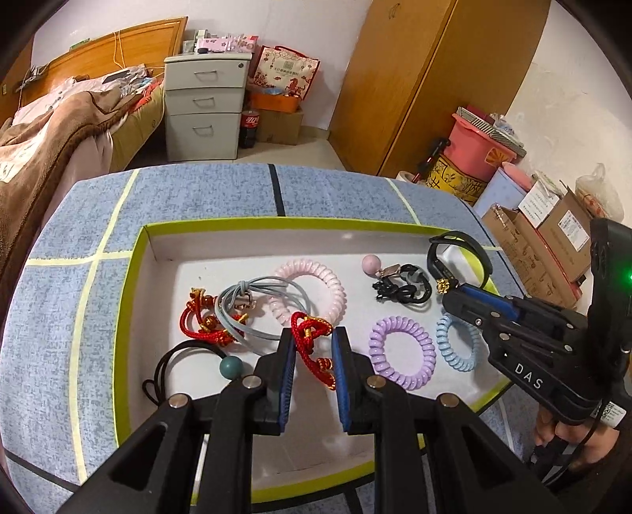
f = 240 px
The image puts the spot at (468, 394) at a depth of 14.3 centimeters.
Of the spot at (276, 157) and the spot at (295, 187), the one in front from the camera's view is the spot at (295, 187).
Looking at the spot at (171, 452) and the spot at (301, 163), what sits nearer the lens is the spot at (171, 452).
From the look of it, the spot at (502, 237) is 54.1 centimeters from the camera.
